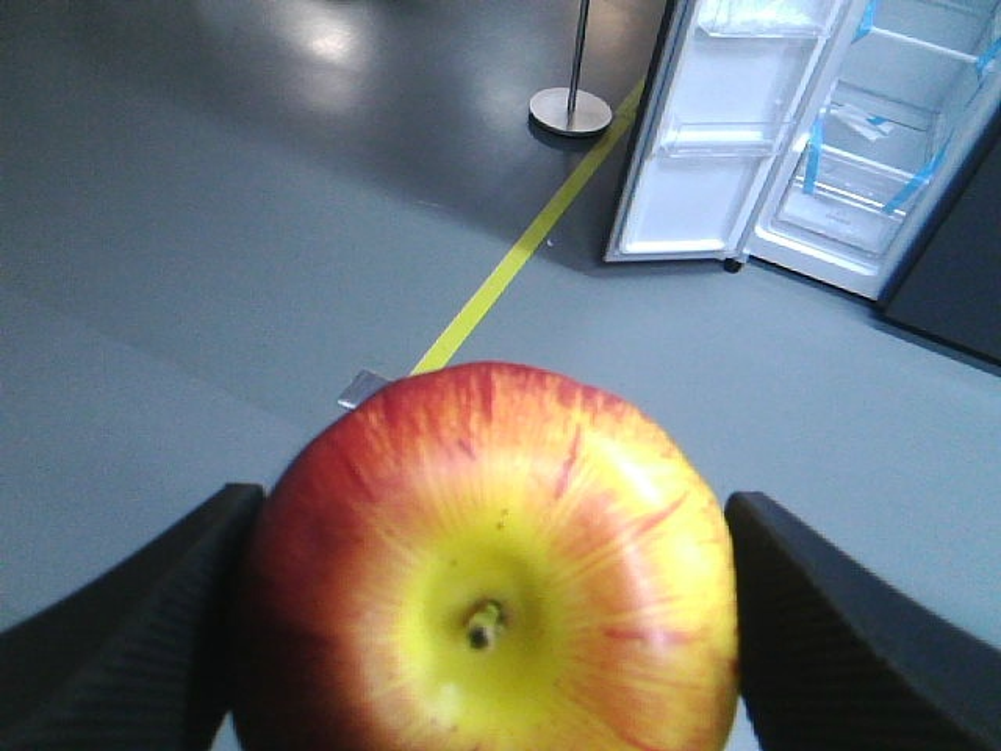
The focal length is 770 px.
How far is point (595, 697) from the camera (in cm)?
9.5
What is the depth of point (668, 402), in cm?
171.5
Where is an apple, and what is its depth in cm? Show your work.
Position in the image: (488, 564)
Opposite edges: (244, 556), (731, 556)
Size in the image = 731 − 244 = 487 px
Physical size ≈ 6.6 cm
Distance from the camera = focal length × physical size ÷ size in the image = 770 × 6.6 ÷ 487 = 10.4 cm
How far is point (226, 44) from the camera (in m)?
2.667
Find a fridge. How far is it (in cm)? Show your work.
Position in the image: (807, 129)
Opposite edges: (642, 107), (970, 154)
Size in the image = √((970 − 642)² + (154 − 107)²) = 331 px
Physical size ≈ 73.0 cm
Distance from the camera = focal length × physical size ÷ size in the image = 770 × 73.0 ÷ 331 = 169.8 cm
